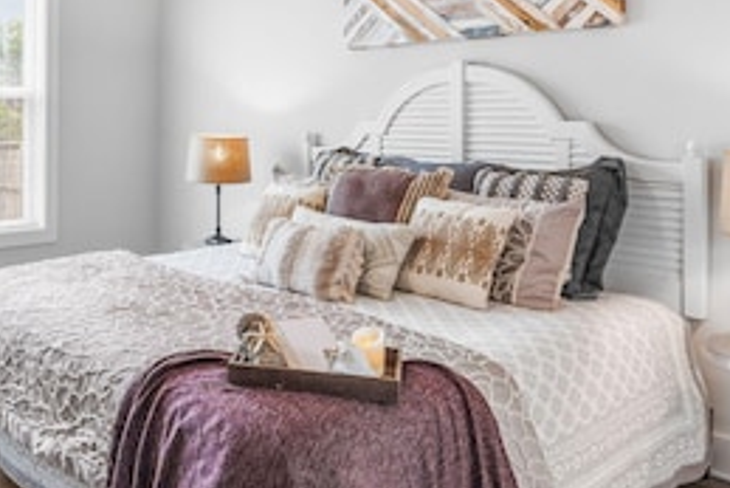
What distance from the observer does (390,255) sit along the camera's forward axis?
3.07 m

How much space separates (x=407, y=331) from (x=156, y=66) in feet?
11.5

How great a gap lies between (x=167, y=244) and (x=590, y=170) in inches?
120

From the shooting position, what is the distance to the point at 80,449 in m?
2.16

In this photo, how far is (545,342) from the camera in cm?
262

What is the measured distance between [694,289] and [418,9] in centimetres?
162

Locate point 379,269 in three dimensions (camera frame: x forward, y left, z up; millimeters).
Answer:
(3050, -30, -78)

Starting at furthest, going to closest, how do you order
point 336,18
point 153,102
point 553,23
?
1. point 153,102
2. point 336,18
3. point 553,23

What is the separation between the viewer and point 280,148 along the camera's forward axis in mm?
4649

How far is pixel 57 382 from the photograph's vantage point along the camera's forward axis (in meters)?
2.26

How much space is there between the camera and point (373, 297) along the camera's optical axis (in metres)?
3.04

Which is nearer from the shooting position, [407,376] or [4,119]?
[407,376]

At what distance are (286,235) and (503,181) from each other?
859 mm

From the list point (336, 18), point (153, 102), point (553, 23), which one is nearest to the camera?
point (553, 23)

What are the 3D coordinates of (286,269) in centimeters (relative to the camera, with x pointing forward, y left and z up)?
(303, 30, -8)

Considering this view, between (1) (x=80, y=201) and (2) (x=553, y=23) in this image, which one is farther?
(1) (x=80, y=201)

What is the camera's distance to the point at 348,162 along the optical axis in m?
3.83

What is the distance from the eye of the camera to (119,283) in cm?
282

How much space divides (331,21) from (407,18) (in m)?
0.54

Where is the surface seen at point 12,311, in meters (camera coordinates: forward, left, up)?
(2.57, 1.13, -0.22)

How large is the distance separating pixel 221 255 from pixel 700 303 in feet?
6.10

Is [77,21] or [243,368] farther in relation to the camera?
[77,21]

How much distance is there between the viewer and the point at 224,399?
1842mm
